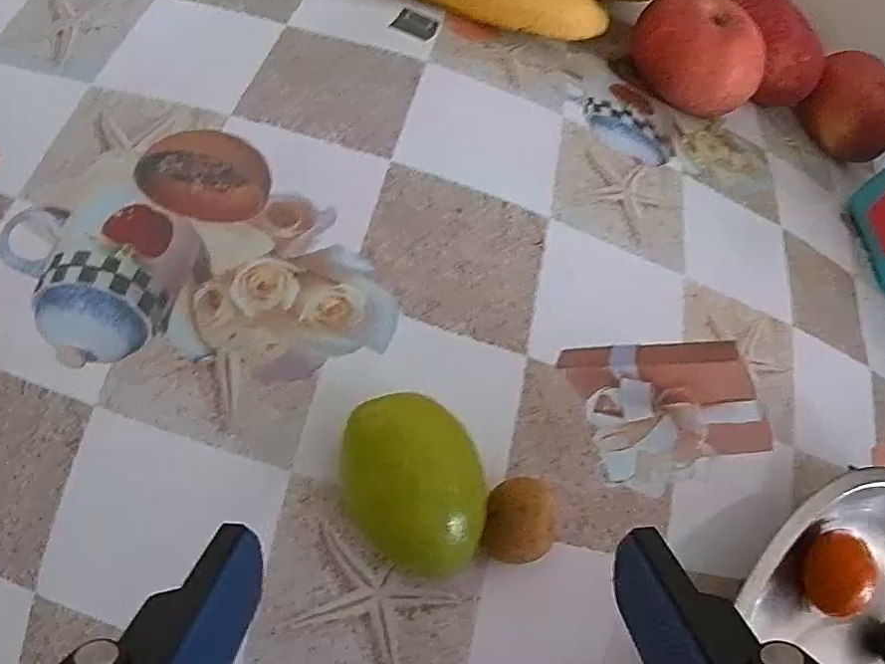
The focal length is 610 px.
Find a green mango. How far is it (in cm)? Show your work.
Position in the image: (413, 484)
Endpoints: (413, 392), (413, 575)
Apparent size = 575 − 392 = 183 px
Actual size ≈ 5.1 cm
Distance = focal length × actual size / apparent size = 610 × 5.1 / 183 = 17.0 cm
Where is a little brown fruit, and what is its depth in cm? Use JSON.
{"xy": [519, 519], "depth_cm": 17.3}
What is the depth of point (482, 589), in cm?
18.2
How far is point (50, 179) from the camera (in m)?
0.188
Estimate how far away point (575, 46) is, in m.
0.292
